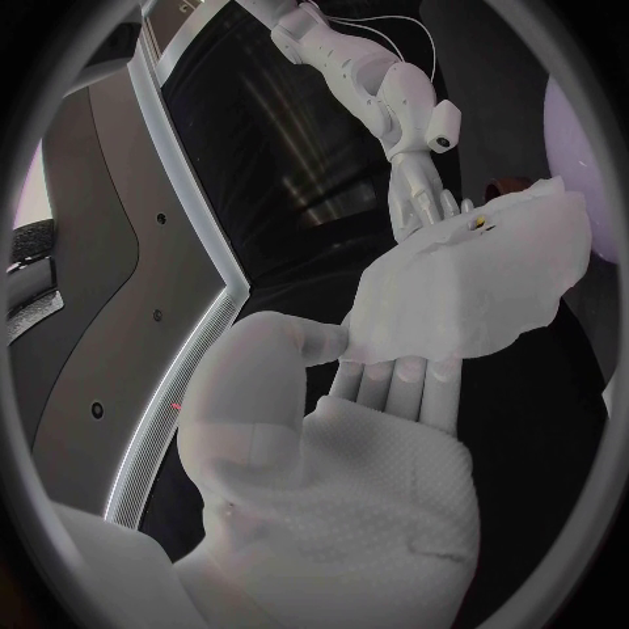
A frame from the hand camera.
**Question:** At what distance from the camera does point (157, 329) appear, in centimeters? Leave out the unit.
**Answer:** 79.5

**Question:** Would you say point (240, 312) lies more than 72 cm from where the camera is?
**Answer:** Yes.

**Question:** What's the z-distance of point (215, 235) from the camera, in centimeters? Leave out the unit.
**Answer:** 118.3

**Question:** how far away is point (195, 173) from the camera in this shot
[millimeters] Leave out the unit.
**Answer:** 1031

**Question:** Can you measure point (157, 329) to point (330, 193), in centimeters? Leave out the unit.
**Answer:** 122.5

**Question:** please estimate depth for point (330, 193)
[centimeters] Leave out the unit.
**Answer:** 98.0

